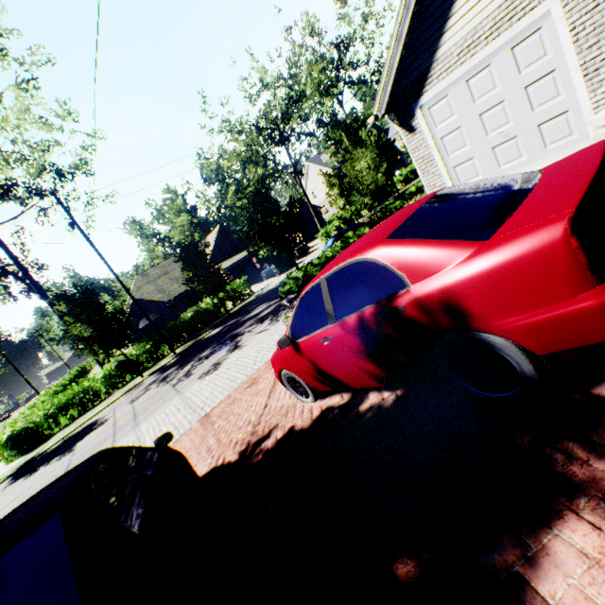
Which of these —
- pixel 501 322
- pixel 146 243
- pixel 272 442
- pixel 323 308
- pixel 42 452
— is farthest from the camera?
pixel 146 243

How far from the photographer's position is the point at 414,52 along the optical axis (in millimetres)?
8242

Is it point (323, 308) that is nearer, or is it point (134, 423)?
point (323, 308)

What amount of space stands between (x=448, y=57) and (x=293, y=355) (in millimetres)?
8830

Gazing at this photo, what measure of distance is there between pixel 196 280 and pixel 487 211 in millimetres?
20866

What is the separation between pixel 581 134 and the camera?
6965 millimetres

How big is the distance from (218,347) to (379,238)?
47.1 ft

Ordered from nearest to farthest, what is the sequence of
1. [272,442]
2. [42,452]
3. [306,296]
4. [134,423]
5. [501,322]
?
[501,322] < [306,296] < [272,442] < [134,423] < [42,452]

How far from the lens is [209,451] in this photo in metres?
5.91

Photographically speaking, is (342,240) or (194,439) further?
(342,240)

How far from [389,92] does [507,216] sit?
8805 mm

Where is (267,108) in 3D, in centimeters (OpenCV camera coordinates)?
(-322, -1764, 2747)

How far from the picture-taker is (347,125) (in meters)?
16.7

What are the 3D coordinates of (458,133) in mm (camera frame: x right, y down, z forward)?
(4446, -4824, 8648)

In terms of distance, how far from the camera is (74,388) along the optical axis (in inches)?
773

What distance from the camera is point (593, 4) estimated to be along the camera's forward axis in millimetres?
5848

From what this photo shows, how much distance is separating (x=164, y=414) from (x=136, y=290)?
27.4m

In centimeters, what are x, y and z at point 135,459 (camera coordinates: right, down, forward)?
(-167, 158, 303)

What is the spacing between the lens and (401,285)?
2.43 m

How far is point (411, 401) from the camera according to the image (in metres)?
3.02

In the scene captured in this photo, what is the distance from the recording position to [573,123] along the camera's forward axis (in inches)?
274

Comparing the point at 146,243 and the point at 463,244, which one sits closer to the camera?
the point at 463,244

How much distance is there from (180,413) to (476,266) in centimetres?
1034
